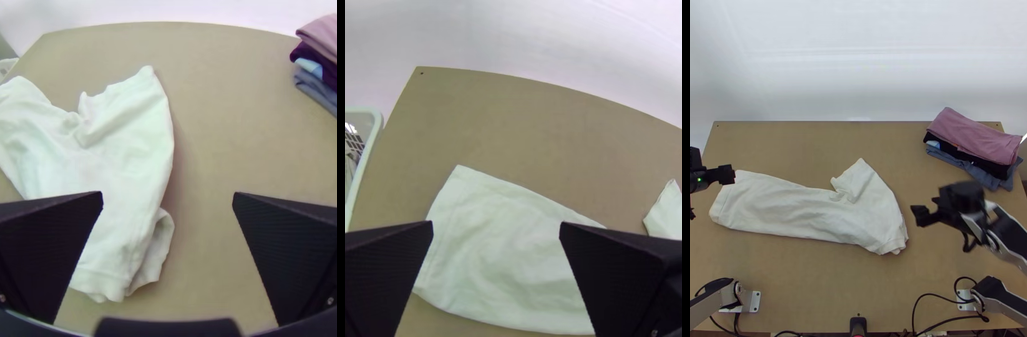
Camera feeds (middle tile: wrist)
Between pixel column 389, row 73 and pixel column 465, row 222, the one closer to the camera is pixel column 465, row 222.
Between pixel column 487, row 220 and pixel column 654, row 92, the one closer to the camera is pixel column 487, row 220.
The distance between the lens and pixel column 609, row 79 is 469 millimetres.
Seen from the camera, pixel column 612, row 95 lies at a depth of 508 millimetres.
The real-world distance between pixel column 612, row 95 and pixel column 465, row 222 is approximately 482 millimetres.
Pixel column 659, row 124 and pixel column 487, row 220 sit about 522 millimetres from each other.
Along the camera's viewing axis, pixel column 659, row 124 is 488 millimetres out.
